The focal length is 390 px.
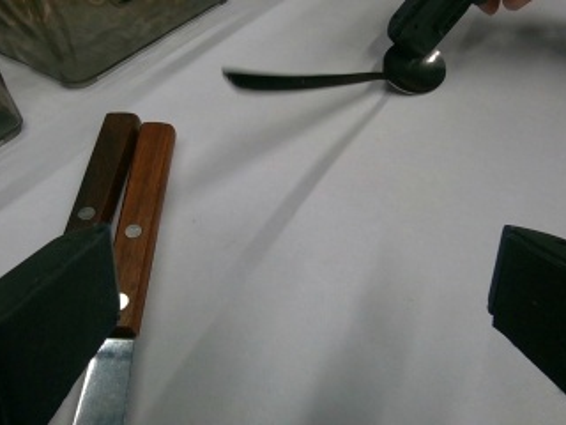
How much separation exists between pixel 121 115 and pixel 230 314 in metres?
0.11

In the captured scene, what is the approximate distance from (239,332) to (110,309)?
0.197 ft

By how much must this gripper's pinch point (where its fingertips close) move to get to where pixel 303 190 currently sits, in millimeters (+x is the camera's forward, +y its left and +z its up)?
(62, -4, 18)

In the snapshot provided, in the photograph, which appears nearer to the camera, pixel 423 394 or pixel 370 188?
pixel 423 394

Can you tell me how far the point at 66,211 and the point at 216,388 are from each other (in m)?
0.09

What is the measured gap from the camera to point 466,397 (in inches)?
5.07

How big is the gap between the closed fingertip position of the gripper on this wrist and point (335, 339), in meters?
0.04

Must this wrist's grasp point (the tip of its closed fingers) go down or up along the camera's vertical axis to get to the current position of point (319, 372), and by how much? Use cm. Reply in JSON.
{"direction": "down", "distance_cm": 4.5}

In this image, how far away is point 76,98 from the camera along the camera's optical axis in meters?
0.20

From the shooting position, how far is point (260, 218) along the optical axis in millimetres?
163

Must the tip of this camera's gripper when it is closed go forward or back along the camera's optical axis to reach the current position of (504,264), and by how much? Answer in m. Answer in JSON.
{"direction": "back", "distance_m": 0.035}

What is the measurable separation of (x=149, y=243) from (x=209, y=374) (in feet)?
0.17

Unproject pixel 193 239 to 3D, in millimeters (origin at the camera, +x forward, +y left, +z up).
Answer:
(152, 36, -11)

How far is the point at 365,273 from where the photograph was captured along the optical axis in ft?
0.50

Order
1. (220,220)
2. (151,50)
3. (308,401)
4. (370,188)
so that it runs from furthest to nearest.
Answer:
(151,50) → (370,188) → (220,220) → (308,401)

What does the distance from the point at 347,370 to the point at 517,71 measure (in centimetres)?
24.9

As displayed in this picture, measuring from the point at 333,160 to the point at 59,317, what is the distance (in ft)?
0.49

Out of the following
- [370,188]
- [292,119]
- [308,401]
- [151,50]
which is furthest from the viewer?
[151,50]

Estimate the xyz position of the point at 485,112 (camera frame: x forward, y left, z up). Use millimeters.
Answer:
(234, -121, 60)

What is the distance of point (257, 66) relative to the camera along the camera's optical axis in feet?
0.77

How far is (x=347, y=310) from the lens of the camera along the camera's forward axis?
142 mm

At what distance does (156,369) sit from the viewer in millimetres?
120

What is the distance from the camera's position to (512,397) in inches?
5.15

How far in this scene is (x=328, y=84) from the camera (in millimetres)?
229

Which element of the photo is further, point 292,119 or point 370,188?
point 292,119

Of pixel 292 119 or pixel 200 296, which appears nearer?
pixel 200 296

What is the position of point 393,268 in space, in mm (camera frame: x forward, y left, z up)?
(156, -44, -22)
